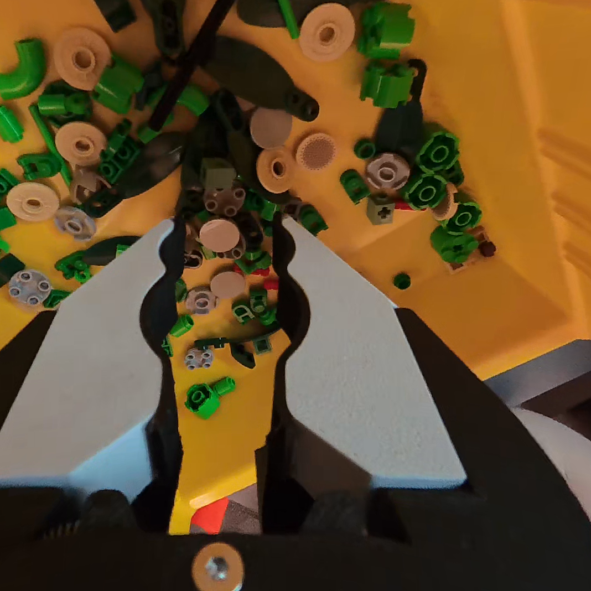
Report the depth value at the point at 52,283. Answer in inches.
6.9 inches from the camera.

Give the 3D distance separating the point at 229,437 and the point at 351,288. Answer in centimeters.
Somewhere around 15.4 centimeters.

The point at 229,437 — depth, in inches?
Looks like 9.0 inches.

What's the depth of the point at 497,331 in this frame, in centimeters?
The point at 497,331 sits about 20.1 centimeters away.

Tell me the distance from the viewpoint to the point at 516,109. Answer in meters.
Somewhere near 0.128 meters.

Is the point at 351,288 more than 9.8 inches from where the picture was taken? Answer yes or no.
No

